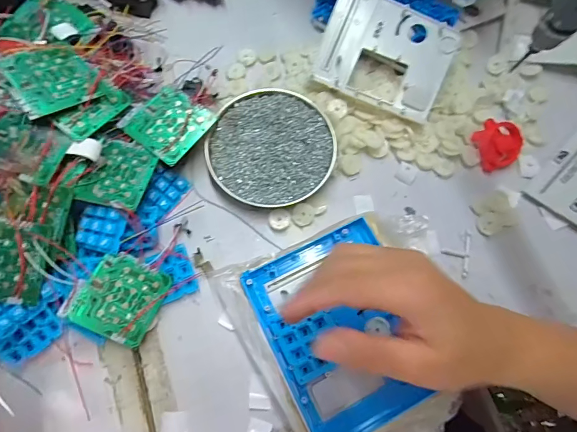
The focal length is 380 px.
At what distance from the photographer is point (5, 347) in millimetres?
346

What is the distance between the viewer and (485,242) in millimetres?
409

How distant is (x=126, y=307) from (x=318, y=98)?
295mm

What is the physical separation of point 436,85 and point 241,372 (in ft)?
1.208

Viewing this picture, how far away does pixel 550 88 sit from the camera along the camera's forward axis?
18.26 inches

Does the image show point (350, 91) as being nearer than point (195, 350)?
No

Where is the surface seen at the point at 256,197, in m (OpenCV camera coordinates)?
(-0.034, -0.020, 0.408)

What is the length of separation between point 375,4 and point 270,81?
145 millimetres

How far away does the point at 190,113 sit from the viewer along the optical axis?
0.402m

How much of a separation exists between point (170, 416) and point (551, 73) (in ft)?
1.869

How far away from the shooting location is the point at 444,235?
16.33 inches

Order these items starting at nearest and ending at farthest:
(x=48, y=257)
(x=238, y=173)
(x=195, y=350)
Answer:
(x=48, y=257), (x=195, y=350), (x=238, y=173)

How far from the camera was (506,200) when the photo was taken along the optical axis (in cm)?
42.4

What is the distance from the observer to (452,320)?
205 mm

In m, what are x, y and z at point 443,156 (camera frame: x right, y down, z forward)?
(0.175, -0.068, 0.435)

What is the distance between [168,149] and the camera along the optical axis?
1.265ft

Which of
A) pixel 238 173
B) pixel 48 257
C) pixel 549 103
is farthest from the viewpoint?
pixel 549 103

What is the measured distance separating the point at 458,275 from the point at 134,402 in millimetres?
339

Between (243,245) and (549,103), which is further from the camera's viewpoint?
(549,103)

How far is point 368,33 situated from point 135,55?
265 millimetres

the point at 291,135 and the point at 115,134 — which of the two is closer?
the point at 115,134

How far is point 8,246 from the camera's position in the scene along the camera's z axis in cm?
33.9

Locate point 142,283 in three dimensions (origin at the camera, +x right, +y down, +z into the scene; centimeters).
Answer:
(-14.0, 6.5, 36.8)
